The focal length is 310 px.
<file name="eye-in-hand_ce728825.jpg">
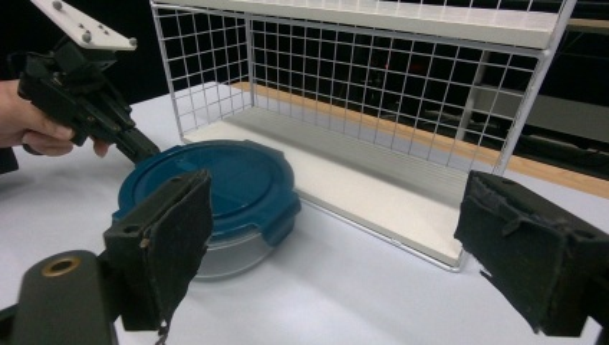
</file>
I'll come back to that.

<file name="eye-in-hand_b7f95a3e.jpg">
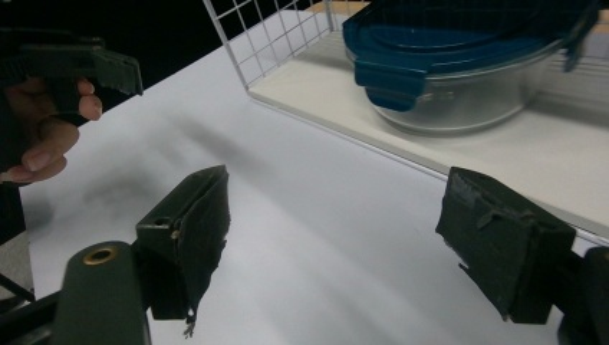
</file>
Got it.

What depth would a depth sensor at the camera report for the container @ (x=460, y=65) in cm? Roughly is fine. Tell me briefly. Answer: It's about 17 cm away.
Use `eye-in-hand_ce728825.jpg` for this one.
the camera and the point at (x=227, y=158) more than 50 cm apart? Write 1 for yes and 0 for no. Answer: 0
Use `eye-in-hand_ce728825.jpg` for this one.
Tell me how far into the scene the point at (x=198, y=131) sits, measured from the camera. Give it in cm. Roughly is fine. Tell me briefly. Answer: About 48 cm.
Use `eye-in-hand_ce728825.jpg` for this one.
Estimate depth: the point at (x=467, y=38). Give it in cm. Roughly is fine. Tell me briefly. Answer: Estimated at 20 cm.
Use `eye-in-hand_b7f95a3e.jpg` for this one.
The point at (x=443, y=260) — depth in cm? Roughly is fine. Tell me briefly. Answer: 18 cm from the camera.
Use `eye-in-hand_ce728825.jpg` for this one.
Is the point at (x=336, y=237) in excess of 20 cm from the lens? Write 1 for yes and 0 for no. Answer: 1
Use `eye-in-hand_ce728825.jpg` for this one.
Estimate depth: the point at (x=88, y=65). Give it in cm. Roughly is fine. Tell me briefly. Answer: Estimated at 30 cm.
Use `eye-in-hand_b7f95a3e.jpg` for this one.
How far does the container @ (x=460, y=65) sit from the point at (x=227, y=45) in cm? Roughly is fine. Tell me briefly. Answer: Approximately 25 cm.
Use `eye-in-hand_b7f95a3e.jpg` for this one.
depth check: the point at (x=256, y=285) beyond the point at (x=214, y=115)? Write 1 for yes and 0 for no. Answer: 0
